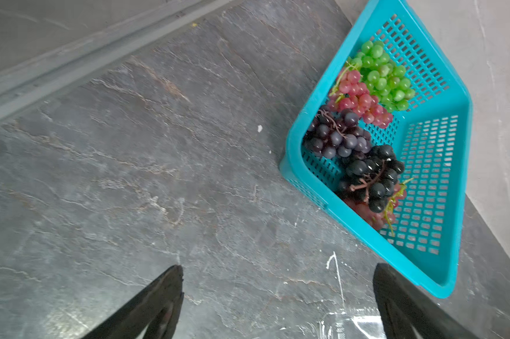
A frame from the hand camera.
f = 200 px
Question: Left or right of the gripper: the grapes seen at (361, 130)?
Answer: Pretty sure it's right.

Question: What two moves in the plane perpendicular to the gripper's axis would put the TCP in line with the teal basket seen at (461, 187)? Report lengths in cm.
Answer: Go 26.0 centimetres right and 6.3 centimetres down.

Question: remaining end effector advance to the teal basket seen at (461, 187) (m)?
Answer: 0.176 metres along the approach axis.

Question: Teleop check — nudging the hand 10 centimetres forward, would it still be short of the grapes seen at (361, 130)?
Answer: Yep

